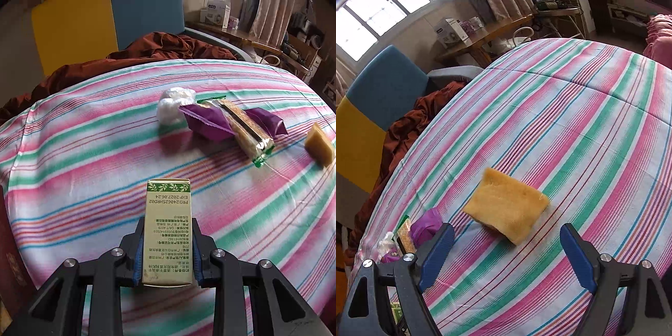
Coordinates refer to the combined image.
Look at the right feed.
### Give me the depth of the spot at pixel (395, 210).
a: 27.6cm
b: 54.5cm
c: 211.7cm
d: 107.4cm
a

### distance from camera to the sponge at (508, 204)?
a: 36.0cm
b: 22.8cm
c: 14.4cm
c

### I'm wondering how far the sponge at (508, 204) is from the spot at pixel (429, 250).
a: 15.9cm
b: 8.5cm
b

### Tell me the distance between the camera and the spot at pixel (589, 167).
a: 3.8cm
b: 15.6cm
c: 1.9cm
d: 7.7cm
b

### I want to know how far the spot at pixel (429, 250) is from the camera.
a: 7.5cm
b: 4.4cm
a

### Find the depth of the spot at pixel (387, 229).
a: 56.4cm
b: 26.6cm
b

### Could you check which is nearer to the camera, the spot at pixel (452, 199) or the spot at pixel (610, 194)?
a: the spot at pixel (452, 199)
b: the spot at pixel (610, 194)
b

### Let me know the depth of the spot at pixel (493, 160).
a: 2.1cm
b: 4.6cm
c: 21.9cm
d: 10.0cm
c

